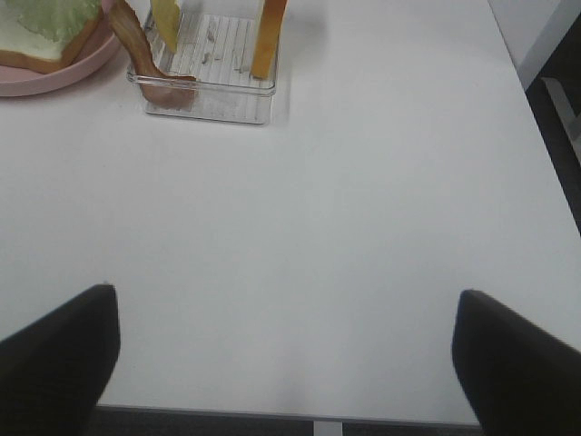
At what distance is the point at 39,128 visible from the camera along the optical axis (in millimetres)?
418

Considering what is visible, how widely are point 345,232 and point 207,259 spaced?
0.12 meters

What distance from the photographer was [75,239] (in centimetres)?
36.0

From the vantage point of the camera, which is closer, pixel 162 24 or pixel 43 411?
pixel 43 411

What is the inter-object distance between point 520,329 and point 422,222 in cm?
31.2

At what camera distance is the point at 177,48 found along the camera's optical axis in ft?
1.64

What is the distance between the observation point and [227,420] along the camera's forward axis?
0.30m

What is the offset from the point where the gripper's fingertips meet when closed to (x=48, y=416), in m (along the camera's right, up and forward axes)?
(-0.046, -0.009, -0.034)

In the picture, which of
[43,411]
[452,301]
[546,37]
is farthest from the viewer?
[546,37]

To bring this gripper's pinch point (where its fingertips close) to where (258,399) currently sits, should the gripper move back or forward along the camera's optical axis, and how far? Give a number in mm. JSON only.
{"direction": "forward", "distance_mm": 187}

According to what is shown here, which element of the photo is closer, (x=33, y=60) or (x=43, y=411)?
(x=43, y=411)

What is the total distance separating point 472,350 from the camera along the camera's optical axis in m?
0.11

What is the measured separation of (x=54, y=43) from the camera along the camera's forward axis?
44.5 cm

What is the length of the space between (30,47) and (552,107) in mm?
1536

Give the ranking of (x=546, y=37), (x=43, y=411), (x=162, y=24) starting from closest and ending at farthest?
(x=43, y=411) → (x=162, y=24) → (x=546, y=37)

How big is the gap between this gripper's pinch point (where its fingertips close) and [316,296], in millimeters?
237

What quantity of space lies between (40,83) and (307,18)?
304 mm

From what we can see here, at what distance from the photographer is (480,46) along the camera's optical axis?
0.55 m

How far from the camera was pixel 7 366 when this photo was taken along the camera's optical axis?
76 mm

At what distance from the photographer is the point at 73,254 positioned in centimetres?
35.2

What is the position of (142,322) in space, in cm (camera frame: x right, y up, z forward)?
(-10.6, -8.7, 32.9)

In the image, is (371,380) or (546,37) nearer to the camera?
(371,380)

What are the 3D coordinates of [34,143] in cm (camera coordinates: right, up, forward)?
(-22.8, 5.2, 40.9)

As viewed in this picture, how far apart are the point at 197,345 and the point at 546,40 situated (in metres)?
0.49

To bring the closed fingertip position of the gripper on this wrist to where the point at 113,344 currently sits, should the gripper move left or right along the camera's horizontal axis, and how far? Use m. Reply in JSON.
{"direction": "left", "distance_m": 0.045}

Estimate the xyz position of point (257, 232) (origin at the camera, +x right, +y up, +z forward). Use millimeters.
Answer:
(-28, -26, 379)

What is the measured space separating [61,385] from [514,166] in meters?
0.45
